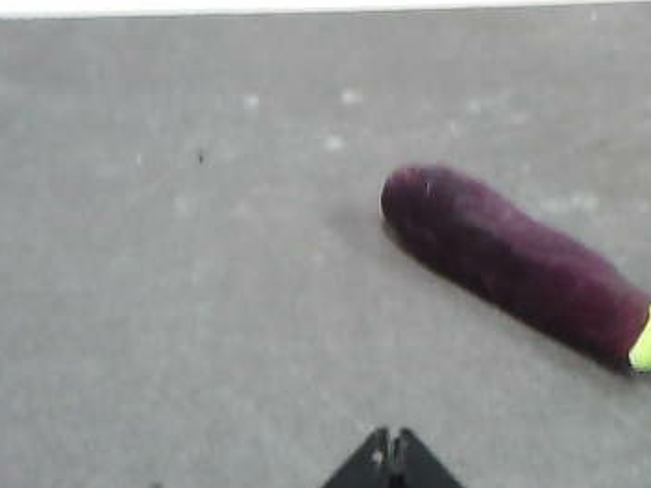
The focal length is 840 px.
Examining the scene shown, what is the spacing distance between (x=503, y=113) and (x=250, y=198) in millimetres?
184

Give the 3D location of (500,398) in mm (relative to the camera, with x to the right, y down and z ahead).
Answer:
(64, 57, 302)

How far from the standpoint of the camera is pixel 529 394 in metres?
0.304

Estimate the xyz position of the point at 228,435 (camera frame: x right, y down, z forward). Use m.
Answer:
(-0.033, 0.066, 0.291)

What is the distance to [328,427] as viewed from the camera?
0.292 m

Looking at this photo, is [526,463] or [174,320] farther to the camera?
[174,320]

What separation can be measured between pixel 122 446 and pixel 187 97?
31.1cm

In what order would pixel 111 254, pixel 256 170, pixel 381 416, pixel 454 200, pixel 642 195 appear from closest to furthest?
1. pixel 381 416
2. pixel 454 200
3. pixel 111 254
4. pixel 642 195
5. pixel 256 170

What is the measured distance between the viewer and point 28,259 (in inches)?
15.42

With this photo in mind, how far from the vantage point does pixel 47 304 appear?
361mm

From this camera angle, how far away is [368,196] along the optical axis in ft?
1.433

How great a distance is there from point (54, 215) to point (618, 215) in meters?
0.279

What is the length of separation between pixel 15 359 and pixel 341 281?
0.134 metres

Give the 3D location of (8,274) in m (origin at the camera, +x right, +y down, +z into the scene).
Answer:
(-0.138, 0.014, 0.382)

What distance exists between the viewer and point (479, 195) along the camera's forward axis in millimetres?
364

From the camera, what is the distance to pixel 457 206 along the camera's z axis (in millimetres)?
360

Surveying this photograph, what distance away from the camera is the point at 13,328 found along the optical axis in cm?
34.8

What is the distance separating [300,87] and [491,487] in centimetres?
35.8

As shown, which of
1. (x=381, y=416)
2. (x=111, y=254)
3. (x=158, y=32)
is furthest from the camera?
(x=158, y=32)

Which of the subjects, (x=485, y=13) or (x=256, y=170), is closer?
(x=256, y=170)

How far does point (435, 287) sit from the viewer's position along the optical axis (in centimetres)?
36.6

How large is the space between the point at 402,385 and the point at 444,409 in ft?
0.065

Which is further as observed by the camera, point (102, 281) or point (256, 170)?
point (256, 170)
